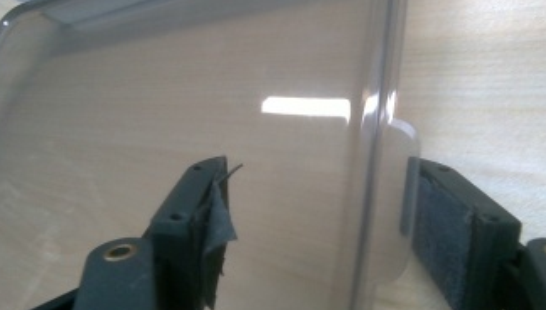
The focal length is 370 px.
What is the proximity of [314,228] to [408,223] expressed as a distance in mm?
28

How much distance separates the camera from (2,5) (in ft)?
1.313

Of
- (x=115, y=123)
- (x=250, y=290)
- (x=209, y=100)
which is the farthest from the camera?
(x=115, y=123)

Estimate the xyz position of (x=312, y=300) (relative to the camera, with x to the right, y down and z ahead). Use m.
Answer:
(0.011, 0.040, 0.099)

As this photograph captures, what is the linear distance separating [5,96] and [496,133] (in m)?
0.342

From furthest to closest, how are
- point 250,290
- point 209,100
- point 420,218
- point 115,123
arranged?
point 115,123, point 209,100, point 250,290, point 420,218

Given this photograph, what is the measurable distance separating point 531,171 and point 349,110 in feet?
0.186

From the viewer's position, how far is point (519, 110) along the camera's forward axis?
11.0 cm

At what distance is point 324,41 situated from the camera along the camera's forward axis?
6.09 inches

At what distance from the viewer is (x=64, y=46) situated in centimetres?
27.9

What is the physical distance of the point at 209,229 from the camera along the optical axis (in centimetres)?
7.7

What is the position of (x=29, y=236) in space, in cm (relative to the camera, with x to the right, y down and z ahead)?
(-13.7, 4.6, 20.9)

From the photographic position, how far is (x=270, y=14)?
0.179 meters

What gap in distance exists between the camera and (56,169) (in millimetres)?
221

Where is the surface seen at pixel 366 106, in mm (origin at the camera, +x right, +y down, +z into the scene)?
(31, -16, 122)

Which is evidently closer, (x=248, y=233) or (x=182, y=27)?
(x=248, y=233)

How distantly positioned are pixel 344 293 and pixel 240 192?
0.192 ft

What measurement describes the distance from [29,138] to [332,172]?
229 millimetres

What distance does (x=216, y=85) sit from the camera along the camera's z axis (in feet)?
0.587

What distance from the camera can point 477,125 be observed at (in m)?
0.114

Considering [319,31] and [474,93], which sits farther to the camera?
[319,31]

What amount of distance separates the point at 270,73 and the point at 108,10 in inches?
6.52
